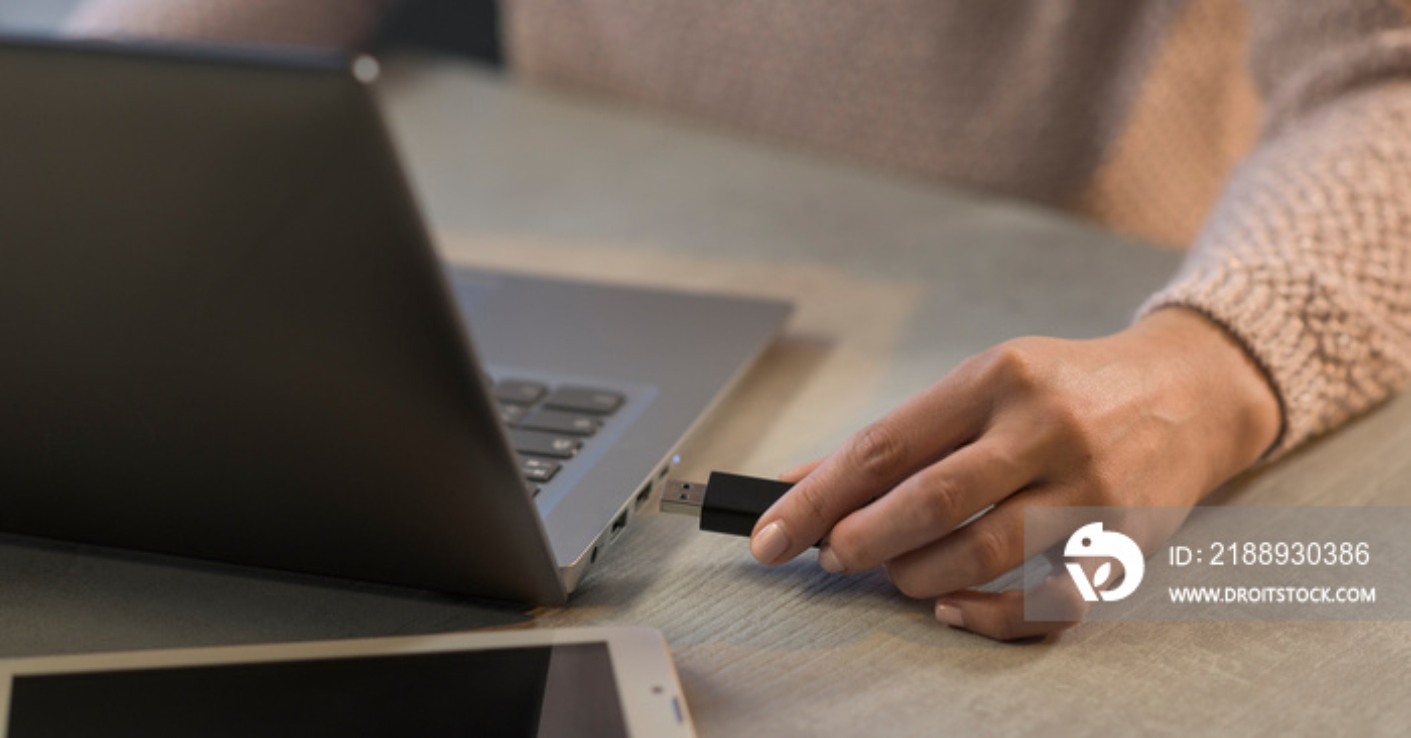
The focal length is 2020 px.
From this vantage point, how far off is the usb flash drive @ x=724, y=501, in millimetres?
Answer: Estimated at 630 millimetres.
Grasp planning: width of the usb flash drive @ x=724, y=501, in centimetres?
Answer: Around 1.8 centimetres across.
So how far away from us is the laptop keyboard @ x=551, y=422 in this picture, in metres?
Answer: 0.685 metres or so.
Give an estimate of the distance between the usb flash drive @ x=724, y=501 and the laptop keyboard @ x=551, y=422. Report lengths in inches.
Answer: Straight line: 3.3 inches.
